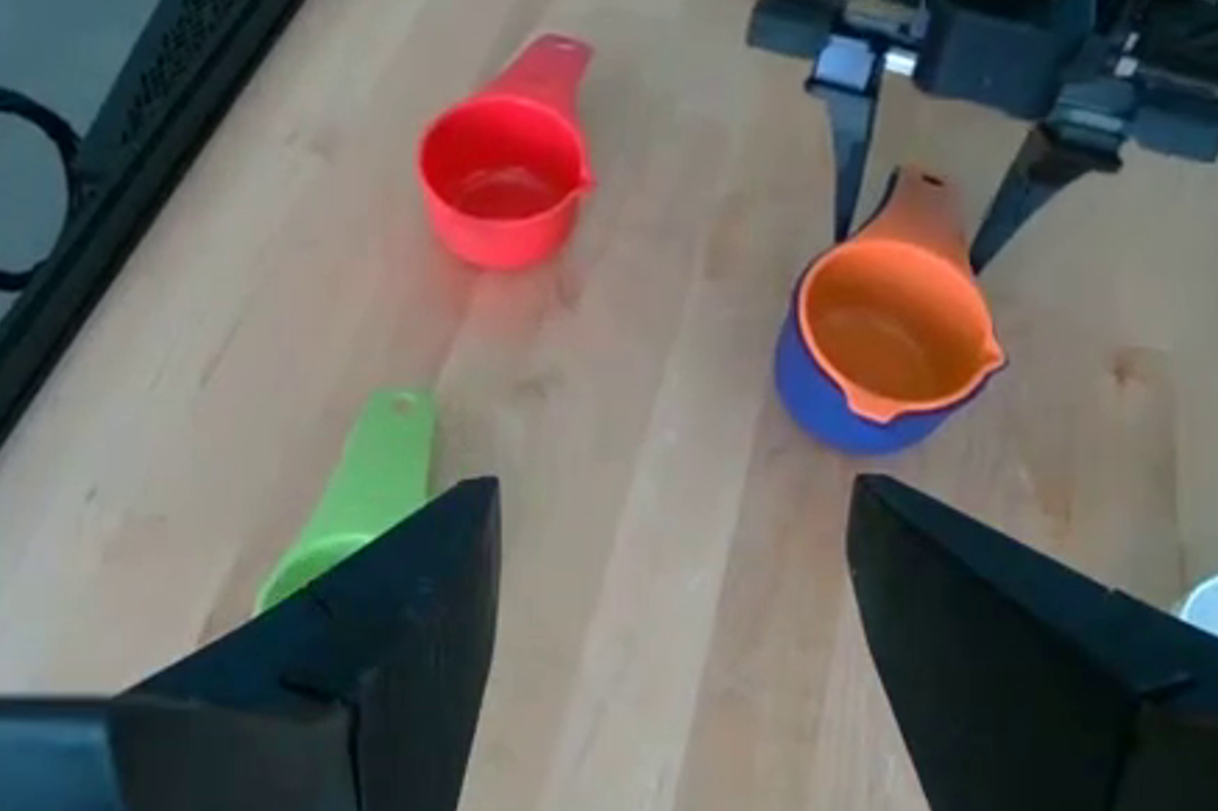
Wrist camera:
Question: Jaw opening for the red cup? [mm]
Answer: My estimate is 75 mm.

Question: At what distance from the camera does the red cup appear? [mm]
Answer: The red cup sits about 436 mm away.

